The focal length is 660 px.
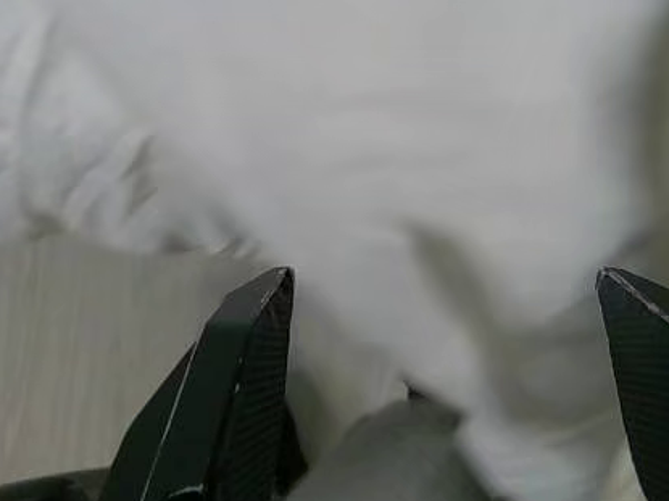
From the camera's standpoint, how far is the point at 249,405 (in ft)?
0.280

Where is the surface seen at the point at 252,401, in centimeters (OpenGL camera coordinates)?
(-1.0, -1.9, -8.7)

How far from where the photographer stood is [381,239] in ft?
0.519

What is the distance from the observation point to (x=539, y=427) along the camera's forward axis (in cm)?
16.6

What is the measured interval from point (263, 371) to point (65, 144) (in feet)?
0.708

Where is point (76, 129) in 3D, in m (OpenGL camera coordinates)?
(-0.102, 0.048, -0.266)

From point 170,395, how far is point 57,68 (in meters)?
0.216

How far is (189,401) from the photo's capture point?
80mm

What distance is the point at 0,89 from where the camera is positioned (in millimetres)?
278

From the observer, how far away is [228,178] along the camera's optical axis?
18.5cm

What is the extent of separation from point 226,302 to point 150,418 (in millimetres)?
24

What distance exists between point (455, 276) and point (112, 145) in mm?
166

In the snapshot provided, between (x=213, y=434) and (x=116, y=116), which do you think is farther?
(x=116, y=116)

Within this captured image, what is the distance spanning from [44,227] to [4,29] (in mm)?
104

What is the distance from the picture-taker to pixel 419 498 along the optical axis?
0.673 ft

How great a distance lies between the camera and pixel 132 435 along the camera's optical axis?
0.078m

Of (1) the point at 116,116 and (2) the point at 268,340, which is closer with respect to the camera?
(2) the point at 268,340

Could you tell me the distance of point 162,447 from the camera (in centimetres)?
7.5

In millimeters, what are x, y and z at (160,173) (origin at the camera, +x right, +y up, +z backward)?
(-67, 30, -259)

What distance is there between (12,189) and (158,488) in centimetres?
28.0
